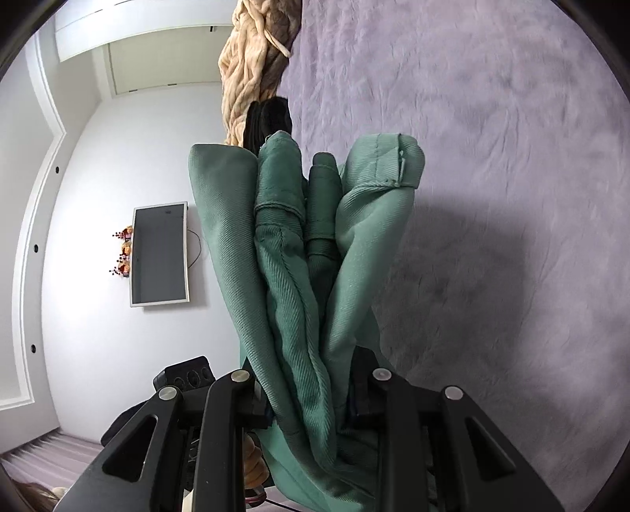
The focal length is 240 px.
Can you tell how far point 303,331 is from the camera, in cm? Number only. 7.2
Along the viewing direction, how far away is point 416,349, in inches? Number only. 7.1
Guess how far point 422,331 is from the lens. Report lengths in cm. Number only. 17.6
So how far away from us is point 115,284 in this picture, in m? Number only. 1.295
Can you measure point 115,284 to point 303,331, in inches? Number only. 71.6
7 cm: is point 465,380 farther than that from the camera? Yes.
